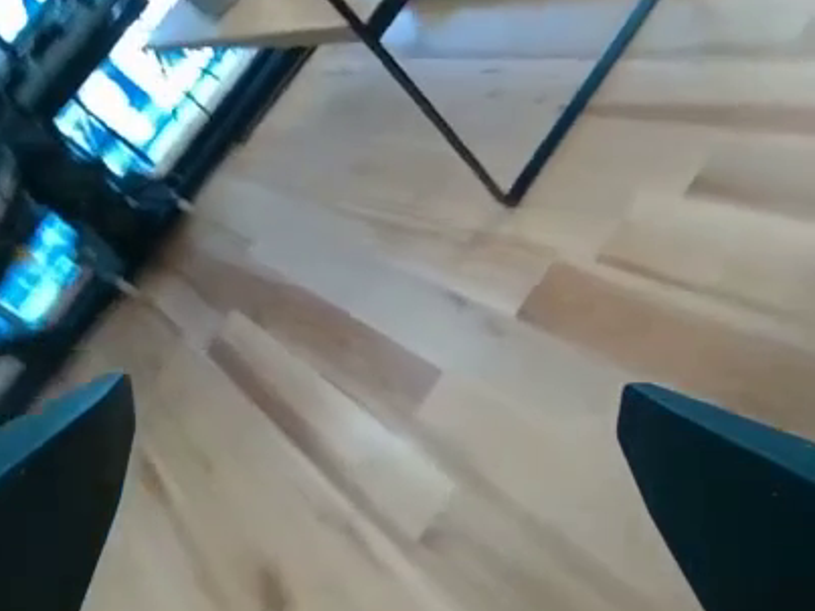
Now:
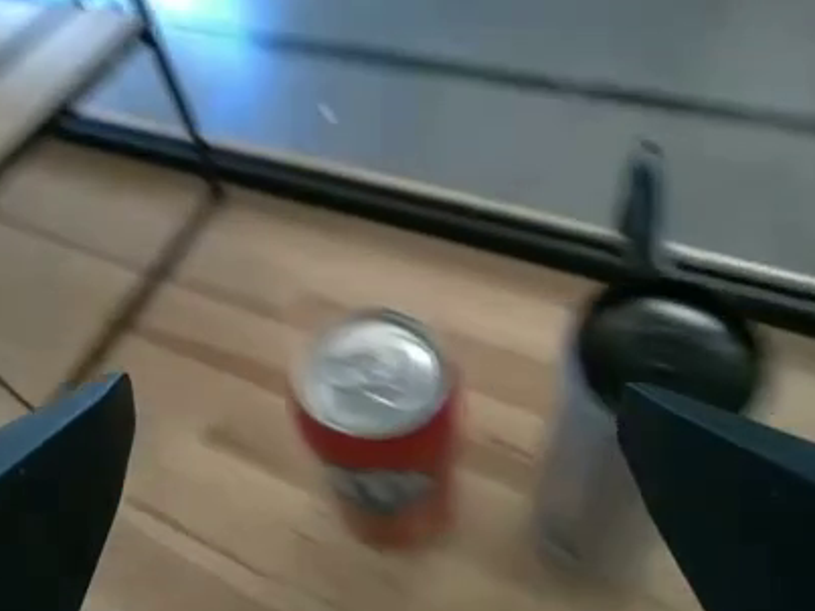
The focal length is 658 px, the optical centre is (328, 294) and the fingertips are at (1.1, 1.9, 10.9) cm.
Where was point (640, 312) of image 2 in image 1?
out of view
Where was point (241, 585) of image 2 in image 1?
[744, 324]
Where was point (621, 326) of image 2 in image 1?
out of view
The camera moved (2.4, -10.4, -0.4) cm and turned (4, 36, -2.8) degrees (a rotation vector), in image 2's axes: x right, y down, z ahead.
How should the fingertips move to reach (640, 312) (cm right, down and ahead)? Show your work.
Match in image 1: out of view, so can't triangulate
Depth ≈ 20.1 cm
Right of the camera = (x - centre x) * depth / focal length = (640 - 328) * 20.1 / 658 = 9.5 cm
Down from the camera = (y - centre y) * depth / focal length = (312 - 294) * 20.1 / 658 = 0.5 cm
From the fingertips = (right, down, depth) - fingertips = (9.5, 0.5, 20.1) - (1.1, 1.9, 10.9) = (8.4, -1.4, 9.2) cm
Between the fingers? no
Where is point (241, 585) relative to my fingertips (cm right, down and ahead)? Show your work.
Match in image 1: (744, 324)
Lens distortion: small
With the camera's turn undone = (744, 324) rotated by (-4, -36, 2.8) degrees = (284, 371)
Shift in y = 371 - 585 = -214 px
Pixels from centre = 371 - 294 = 77 px
Depth = (focal length * move down - pixels from centre * move ahead) / shift = (658 * (-10.4) - 77 * (-0.4)) / (-214) = (-6843.2 - (-30.8)) / (-214) = -6812.4 / (-214) = 31.8 cm
Right of the camera = (x - centre x) * depth / focal length = (241 - 328) * 31.8 / 658 = -4.2 cm
Down from the camera = (y - centre y) * depth / focal length = (585 - 294) * 31.8 / 658 = 14.1 cm
From the fingertips = (right, down, depth) - fingertips = (-4.2, 14.1, 31.8) - (1.1, 1.9, 10.9) = (-5.3, 12.2, 20.9) cm
Between the fingers? no
